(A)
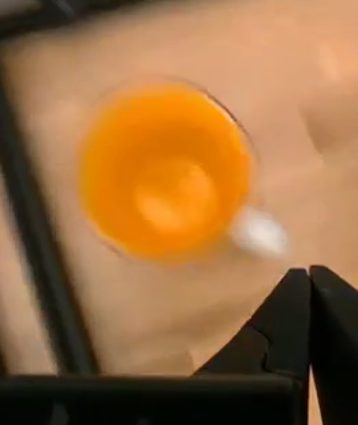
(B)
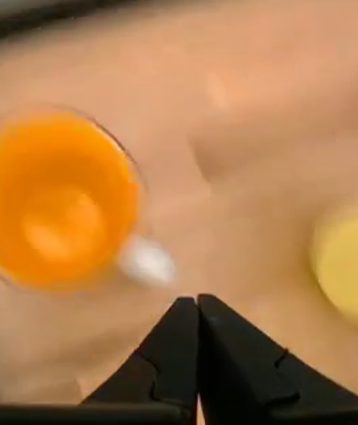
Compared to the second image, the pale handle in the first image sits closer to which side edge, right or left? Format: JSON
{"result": "right"}

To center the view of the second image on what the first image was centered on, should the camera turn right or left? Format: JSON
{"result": "left"}

